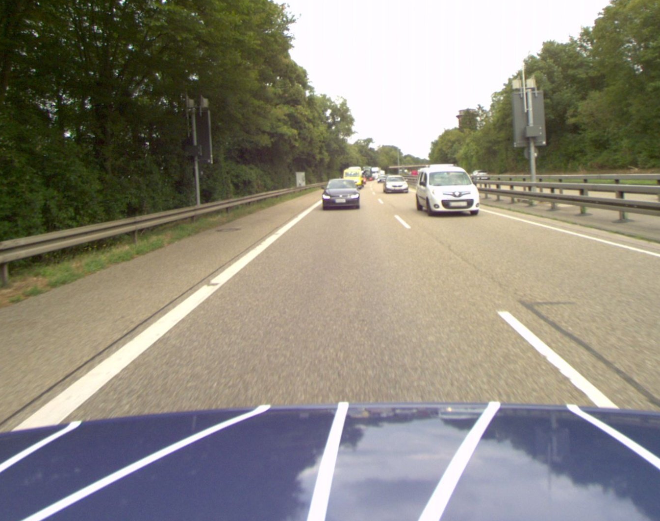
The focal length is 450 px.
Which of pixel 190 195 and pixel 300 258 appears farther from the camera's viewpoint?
pixel 190 195

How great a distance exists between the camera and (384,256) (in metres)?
9.28

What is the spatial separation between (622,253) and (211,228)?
11.5 meters

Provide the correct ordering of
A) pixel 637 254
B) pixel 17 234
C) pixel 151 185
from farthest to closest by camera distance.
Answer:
1. pixel 151 185
2. pixel 17 234
3. pixel 637 254

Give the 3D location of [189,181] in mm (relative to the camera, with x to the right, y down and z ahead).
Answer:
(-6703, -3773, 21059)

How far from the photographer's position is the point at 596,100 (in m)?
44.8

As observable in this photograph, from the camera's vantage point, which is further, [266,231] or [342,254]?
[266,231]

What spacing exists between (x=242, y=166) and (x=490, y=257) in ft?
88.5

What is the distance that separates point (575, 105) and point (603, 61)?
8937mm

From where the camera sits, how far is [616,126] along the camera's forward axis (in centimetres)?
4103

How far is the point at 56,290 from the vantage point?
7107mm

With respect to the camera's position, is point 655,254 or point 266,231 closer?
point 655,254

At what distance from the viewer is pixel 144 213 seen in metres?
16.0

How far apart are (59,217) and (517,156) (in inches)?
2663

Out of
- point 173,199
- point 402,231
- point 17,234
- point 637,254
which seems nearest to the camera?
point 637,254

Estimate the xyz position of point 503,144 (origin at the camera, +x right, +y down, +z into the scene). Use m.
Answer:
(30.57, -20.36, 75.70)

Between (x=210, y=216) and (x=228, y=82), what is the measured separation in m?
6.19

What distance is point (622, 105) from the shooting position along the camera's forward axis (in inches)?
1627

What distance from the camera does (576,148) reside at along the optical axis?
4817 cm

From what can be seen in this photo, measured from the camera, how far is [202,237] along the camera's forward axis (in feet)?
43.0

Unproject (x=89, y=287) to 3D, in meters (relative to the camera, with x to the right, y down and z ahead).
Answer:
(-3.88, 0.40, 7.52)

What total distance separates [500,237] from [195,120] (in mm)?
13900

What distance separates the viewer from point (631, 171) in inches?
1498
